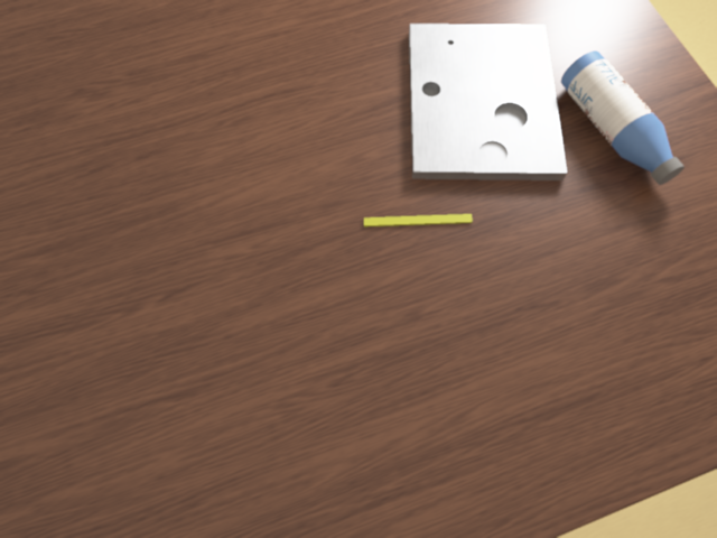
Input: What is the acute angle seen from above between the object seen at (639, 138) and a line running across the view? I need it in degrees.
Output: 63
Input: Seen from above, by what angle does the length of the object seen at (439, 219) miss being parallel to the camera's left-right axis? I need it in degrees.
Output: 2
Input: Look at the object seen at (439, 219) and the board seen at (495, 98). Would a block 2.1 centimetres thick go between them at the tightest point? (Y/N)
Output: Y
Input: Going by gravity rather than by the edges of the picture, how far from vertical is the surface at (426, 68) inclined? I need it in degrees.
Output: 90
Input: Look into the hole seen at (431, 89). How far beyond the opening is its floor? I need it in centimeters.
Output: 1.1
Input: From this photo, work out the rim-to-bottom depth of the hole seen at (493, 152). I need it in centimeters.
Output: 0.3
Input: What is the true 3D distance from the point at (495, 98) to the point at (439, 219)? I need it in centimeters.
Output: 17.0
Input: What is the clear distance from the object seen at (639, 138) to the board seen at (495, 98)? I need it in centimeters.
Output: 0.8
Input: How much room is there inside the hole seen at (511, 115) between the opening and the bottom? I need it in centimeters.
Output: 0.9
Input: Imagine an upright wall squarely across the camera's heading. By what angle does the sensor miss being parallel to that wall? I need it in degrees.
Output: 66
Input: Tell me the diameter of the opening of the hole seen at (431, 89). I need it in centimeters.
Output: 2.3
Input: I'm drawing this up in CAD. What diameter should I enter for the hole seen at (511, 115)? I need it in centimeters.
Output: 3.9
